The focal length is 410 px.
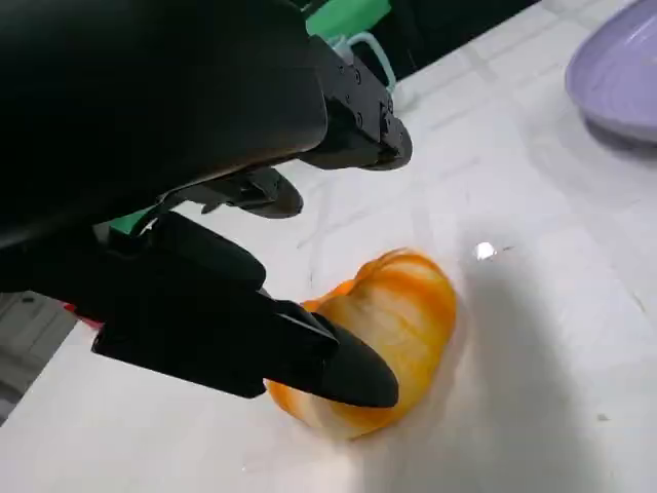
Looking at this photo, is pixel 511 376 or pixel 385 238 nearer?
pixel 511 376

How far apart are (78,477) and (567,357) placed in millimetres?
339

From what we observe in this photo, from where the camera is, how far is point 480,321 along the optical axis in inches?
7.64

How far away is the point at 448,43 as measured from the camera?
0.509m

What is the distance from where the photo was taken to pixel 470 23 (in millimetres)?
493

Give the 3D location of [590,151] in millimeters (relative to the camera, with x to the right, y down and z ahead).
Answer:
(149, -56, 232)

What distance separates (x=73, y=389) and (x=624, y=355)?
477mm

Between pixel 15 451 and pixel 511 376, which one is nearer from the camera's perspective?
pixel 511 376

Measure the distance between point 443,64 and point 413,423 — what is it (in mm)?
420

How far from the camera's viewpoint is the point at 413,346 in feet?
0.532

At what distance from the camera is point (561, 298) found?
17.9cm

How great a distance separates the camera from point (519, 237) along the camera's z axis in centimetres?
21.8

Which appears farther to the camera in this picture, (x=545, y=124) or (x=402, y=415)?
(x=545, y=124)

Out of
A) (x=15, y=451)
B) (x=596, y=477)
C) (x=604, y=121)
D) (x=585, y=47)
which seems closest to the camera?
(x=596, y=477)

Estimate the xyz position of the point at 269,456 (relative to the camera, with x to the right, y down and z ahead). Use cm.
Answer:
(-3.4, 10.9, 21.0)

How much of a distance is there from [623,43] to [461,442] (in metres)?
0.268

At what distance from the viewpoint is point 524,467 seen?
0.462 ft

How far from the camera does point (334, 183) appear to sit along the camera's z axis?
15.85 inches

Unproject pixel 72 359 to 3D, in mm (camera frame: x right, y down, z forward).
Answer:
(-313, 135, 479)

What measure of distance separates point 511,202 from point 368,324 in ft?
0.436

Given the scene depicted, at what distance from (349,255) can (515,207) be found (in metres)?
0.118

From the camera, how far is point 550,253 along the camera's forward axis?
0.199 meters

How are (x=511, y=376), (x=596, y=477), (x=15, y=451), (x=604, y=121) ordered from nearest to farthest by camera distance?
(x=596, y=477)
(x=511, y=376)
(x=604, y=121)
(x=15, y=451)
